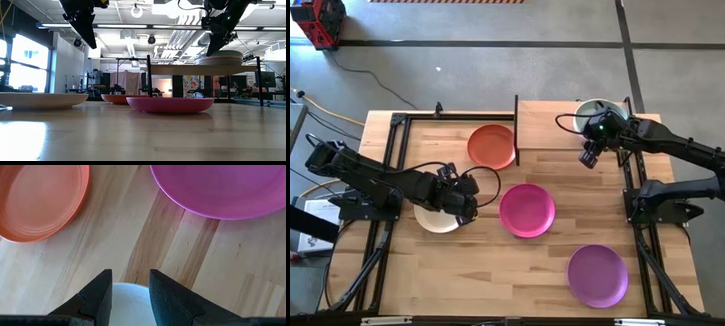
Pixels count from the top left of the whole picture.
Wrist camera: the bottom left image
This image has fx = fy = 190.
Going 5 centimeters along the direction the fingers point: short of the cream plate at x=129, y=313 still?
Yep.
